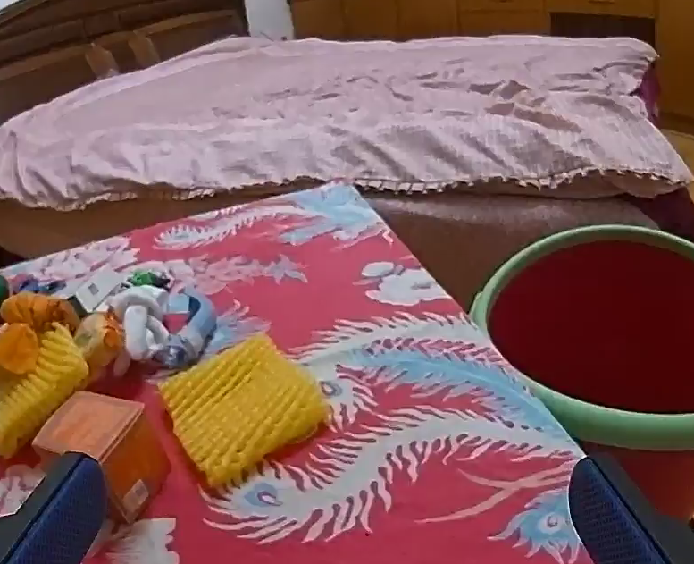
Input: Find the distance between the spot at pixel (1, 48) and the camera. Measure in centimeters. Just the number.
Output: 174.4
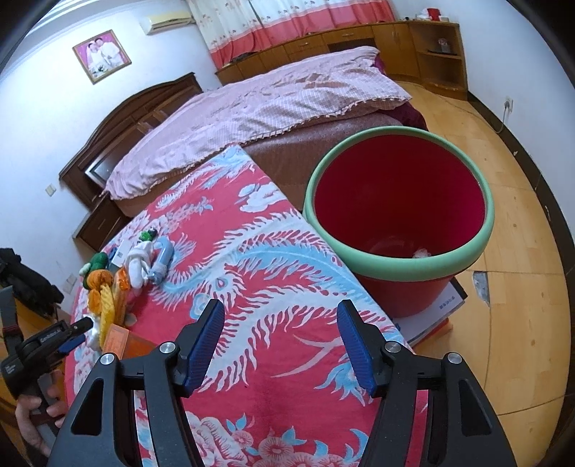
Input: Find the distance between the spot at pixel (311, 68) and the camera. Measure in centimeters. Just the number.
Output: 105.2
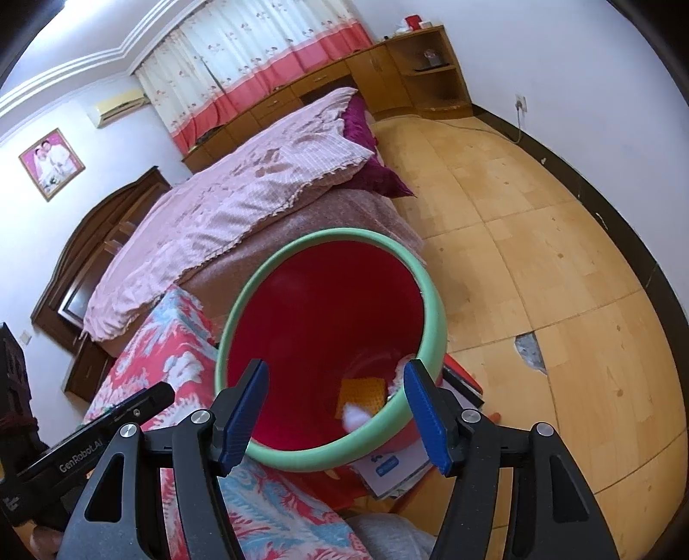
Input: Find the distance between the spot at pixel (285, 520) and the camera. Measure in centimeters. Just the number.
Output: 14.2
